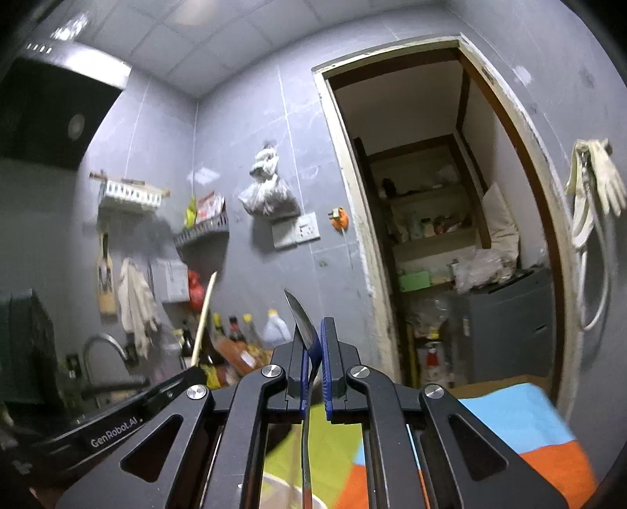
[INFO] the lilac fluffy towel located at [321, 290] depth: not in this picture
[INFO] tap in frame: yes
